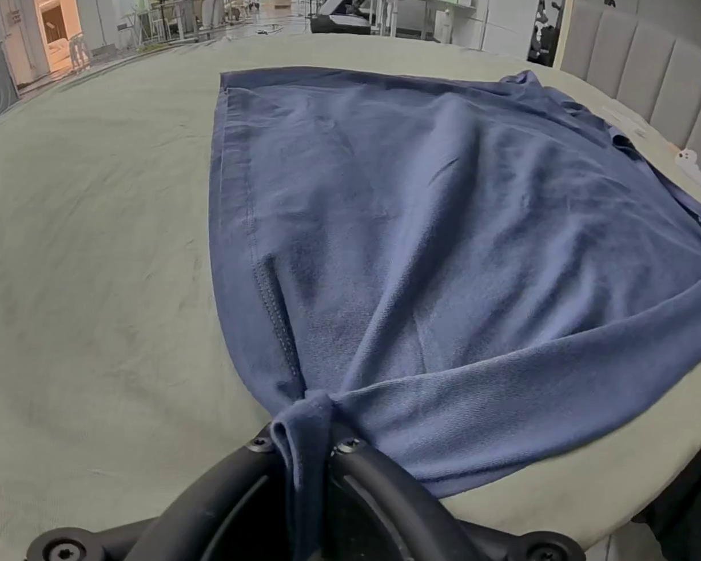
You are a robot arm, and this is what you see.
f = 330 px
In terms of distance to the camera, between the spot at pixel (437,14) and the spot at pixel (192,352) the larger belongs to the spot at pixel (437,14).
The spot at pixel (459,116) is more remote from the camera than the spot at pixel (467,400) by 168 millimetres.
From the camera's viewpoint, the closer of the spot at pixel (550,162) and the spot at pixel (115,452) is the spot at pixel (115,452).
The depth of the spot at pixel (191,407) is 102 millimetres.
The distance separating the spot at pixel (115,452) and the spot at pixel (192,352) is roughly 50 millimetres.
